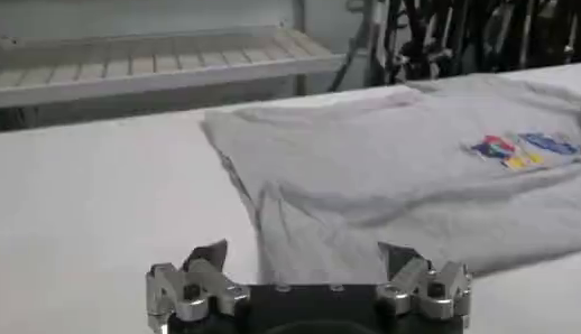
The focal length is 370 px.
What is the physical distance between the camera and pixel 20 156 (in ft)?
1.34

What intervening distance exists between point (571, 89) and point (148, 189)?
67.8 cm

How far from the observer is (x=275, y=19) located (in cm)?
124.1

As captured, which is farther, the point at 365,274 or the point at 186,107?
the point at 186,107

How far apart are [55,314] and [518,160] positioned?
0.46 metres

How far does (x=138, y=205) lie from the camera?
0.34 meters

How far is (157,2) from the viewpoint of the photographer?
1.09m

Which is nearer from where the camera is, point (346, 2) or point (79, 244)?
point (79, 244)

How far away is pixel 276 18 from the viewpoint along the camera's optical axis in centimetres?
123.9

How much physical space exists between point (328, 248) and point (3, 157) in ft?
1.24

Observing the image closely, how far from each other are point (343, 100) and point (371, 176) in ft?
0.69

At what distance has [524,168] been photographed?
0.40 meters

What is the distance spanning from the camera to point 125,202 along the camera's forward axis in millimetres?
343

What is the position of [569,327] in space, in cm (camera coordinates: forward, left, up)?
(24.3, -17.9, -10.3)

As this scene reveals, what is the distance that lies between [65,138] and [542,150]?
0.57 m

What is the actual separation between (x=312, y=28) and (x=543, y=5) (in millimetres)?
853

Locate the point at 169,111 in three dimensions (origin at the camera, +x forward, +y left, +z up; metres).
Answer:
(1.232, 0.407, 0.187)

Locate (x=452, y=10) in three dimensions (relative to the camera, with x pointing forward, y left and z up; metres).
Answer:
(1.226, -0.537, 0.519)

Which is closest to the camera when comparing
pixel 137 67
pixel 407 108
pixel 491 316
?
pixel 491 316

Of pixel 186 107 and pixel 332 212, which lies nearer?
pixel 332 212

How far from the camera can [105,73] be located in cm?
84.5

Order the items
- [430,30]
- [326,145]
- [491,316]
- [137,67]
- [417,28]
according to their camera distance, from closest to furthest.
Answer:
[491,316]
[326,145]
[137,67]
[417,28]
[430,30]

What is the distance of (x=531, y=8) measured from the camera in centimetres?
127.1
